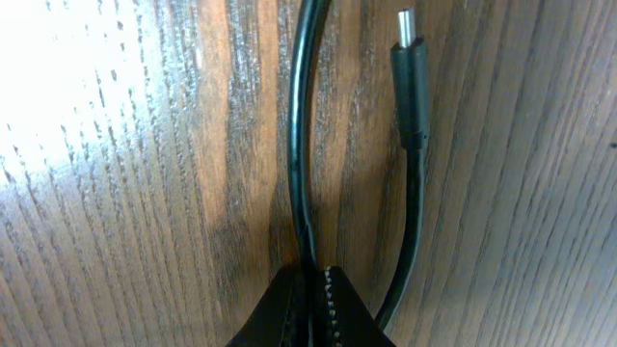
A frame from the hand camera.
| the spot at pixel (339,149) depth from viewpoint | 3.3 in |
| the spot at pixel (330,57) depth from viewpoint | 3.0 in |
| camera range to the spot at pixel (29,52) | 2.5 in |
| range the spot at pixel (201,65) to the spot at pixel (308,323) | 2.7 in |
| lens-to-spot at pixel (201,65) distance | 2.8 in |
